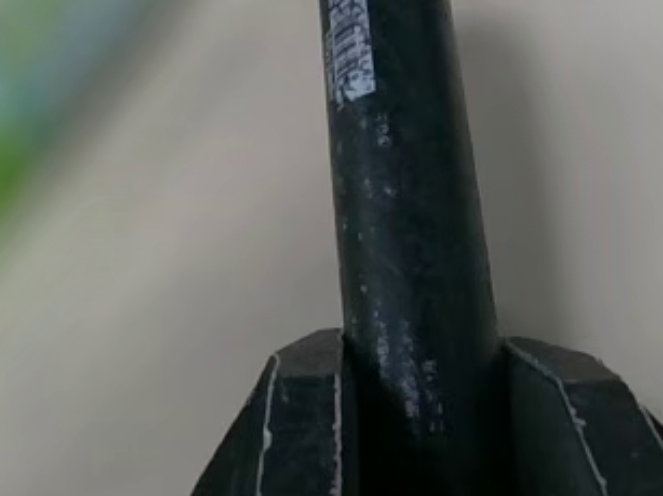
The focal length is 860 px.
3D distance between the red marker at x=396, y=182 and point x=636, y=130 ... 0.053 meters.
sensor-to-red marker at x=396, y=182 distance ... 0.097 meters.
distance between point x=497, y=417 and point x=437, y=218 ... 0.023 meters.
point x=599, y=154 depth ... 0.128 meters.
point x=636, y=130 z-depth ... 0.130 meters.
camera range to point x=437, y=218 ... 0.095 meters.
